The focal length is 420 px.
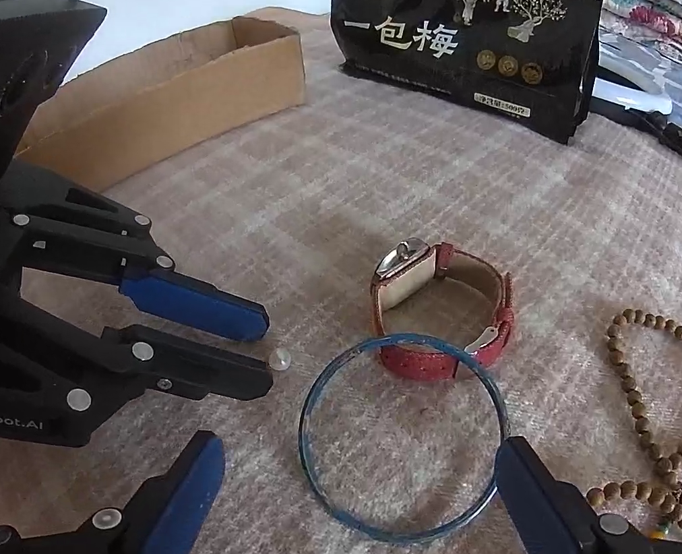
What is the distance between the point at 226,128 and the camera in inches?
11.78

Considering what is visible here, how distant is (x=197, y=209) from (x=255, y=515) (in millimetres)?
174

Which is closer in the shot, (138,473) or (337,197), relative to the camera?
(138,473)

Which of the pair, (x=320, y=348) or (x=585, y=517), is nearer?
(x=585, y=517)

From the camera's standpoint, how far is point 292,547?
0.366ft

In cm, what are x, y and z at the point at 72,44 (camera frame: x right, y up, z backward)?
(-8.6, 7.8, -9.8)

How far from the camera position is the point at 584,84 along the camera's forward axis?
243 millimetres

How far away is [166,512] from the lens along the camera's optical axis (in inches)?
2.69

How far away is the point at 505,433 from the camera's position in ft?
0.417

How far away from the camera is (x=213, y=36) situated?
0.379 metres

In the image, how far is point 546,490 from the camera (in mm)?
76

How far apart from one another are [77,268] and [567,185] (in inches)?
10.44

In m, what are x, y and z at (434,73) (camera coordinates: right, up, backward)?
(0.075, 0.170, -0.309)

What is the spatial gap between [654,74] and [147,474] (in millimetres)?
842

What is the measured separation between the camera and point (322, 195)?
9.09 inches

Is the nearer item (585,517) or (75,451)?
(585,517)

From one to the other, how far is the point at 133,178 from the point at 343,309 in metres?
0.202

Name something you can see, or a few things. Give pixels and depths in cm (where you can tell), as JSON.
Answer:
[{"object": "earring", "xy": [280, 359], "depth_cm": 15.6}, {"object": "red-strap watch", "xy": [441, 314], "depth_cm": 16.9}, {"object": "cardboard box", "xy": [191, 88], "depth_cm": 25.7}, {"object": "black snack bag", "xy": [468, 31], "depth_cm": 27.5}, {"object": "blue bangle", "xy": [401, 439]}]
